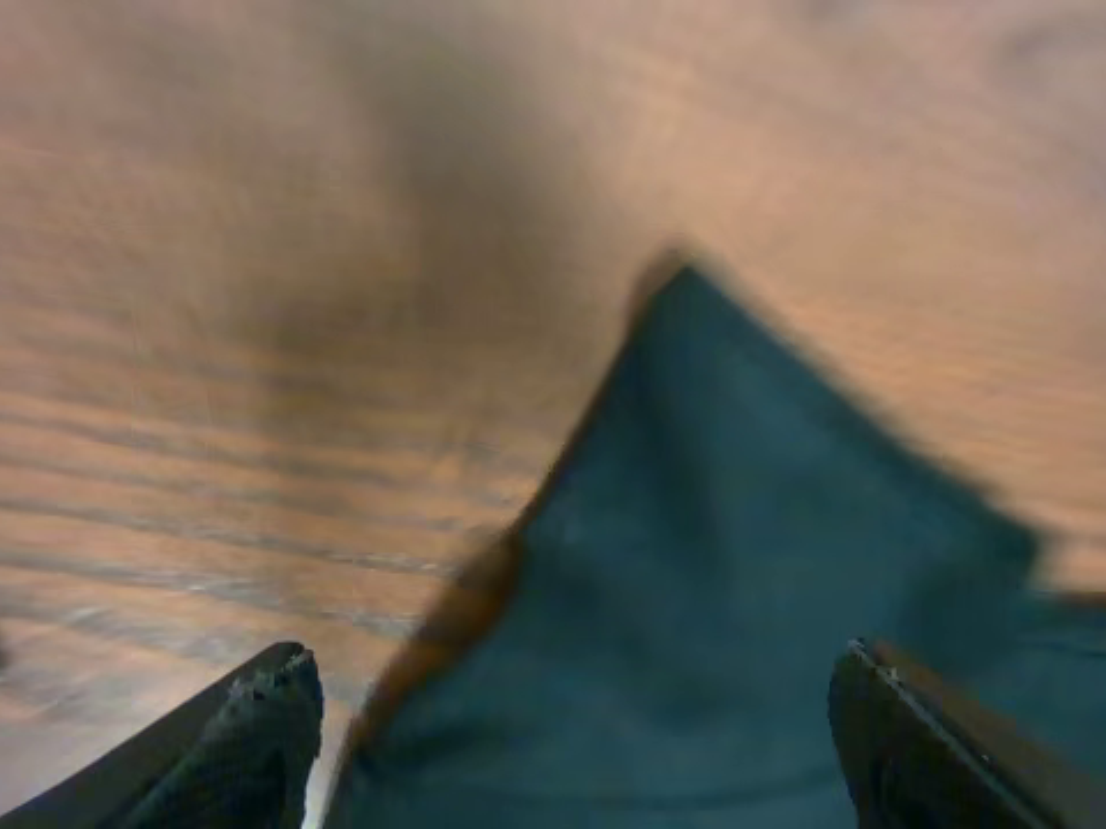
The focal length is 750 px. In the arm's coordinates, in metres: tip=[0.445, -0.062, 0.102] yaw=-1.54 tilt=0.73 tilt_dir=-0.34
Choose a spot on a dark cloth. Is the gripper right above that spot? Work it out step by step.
Dark cloth: at (745, 537)
Where the gripper would land: (449, 626)
Gap right in the picture ≈ 0.086 m
Gap up in the picture ≈ 0.024 m
Picture right, in the arm's axes = (cos(yaw), sin(yaw)) = (cos(-1.54), sin(-1.54)) = (0.031, -1.000)
Picture up, in the arm's axes = (-sin(yaw), cos(yaw)) = (1.000, 0.031)
Move = gap right · picture right + gap up · picture up = 0.086 · (0.031, -1.000) + 0.024 · (1.000, 0.031) = (0.027, -0.085) m
New position = tip + move = (0.445, -0.062) + (0.027, -0.085) = (0.472, -0.147) m
Distance to move = √(0.027² + (-0.085)²) = 0.089 m
Lined up (within 0.02 m)? 0.089 ≥ 0.02, so no
